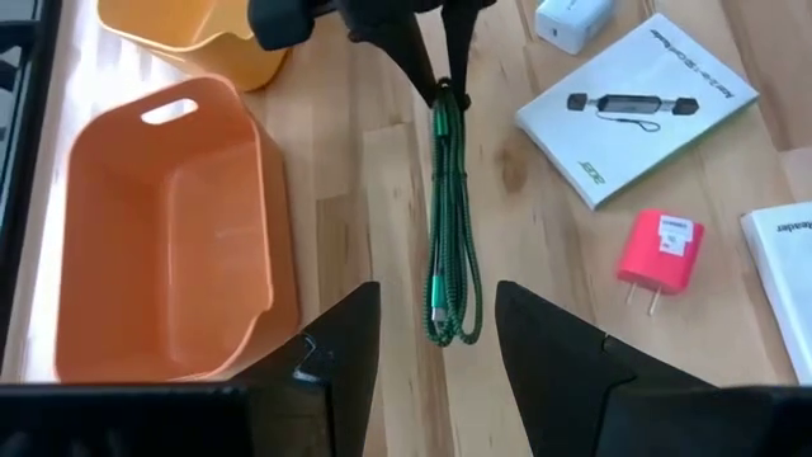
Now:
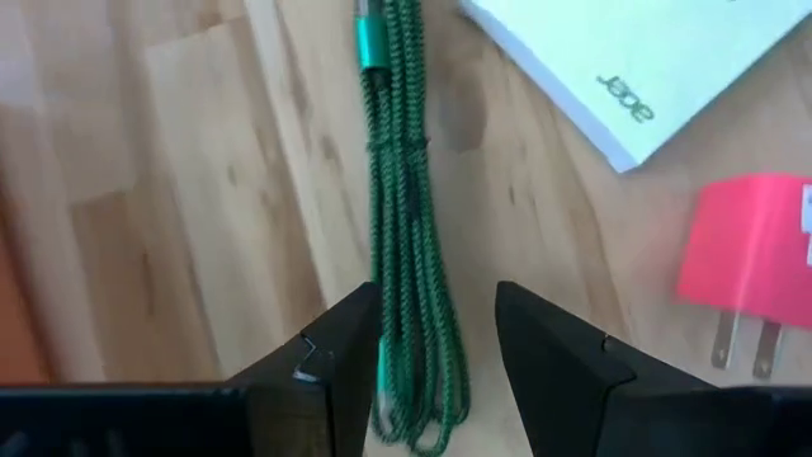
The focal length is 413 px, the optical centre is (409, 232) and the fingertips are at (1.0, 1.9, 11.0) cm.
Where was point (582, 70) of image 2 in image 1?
[571, 158]
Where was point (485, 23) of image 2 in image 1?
[528, 132]
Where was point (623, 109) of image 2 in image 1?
[590, 177]
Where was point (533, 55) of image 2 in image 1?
[549, 149]
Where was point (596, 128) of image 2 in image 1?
[577, 187]
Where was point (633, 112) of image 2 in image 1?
[594, 179]
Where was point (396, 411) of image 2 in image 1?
[445, 315]
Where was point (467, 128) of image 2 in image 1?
[515, 183]
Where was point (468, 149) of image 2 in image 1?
[514, 193]
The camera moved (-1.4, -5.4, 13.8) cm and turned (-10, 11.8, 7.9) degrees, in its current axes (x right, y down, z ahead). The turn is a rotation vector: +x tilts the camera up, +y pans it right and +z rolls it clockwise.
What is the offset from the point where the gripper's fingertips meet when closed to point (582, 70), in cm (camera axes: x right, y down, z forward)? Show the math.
Same point in image 1: (571, 158)
Lens distortion: small
Without the rotation = (571, 158) rotated by (10, -11.8, -7.9) degrees = (468, 71)
Disparity in x = 468 - 582 = -114 px
Pixels from centre = 468 - 409 = 59 px
Depth = (focal length × move right - pixels from centre × move ahead) / disparity = (413 × (-1.4) - 59 × 13.8) / (-114) = (-578.2 - 814.2) / (-114) = -1392.4 / (-114) = 12.2 cm
Right of the camera = (x - centre x) × depth / focal length = (582 - 409) × 12.2 / 413 = 5.1 cm
Down from the camera = (y - centre y) × depth / focal length = (70 - 232) × 12.2 / 413 = -4.8 cm
Offset = (right, down, depth) - fingertips = (5.1, -4.8, 12.2) - (1.0, 1.9, 11.0) = (4.1, -6.7, 1.2) cm
Would the fingertips close on that exact spot? no
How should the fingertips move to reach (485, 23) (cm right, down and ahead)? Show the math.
Same point in image 1: (528, 132)
Lens distortion: small
Without the rotation = (528, 132) rotated by (10, -11.8, -7.9) degrees = (424, 46)
Disparity in x = 424 - 485 = -61 px
Pixels from centre = 424 - 409 = 15 px
Depth = (focal length × move right - pixels from centre × move ahead) / disparity = (413 × (-1.4) - 15 × 13.8) / (-61) = (-578.2 - 207) / (-61) = -785.2 / (-61) = 12.9 cm
Right of the camera = (x - centre x) × depth / focal length = (485 - 409) × 12.9 / 413 = 2.4 cm
Down from the camera = (y - centre y) × depth / focal length = (23 - 232) × 12.9 / 413 = -6.5 cm
Offset = (right, down, depth) - fingertips = (2.4, -6.5, 12.9) - (1.0, 1.9, 11.0) = (1.4, -8.4, 1.9) cm
Would the fingertips close on that exact spot? no
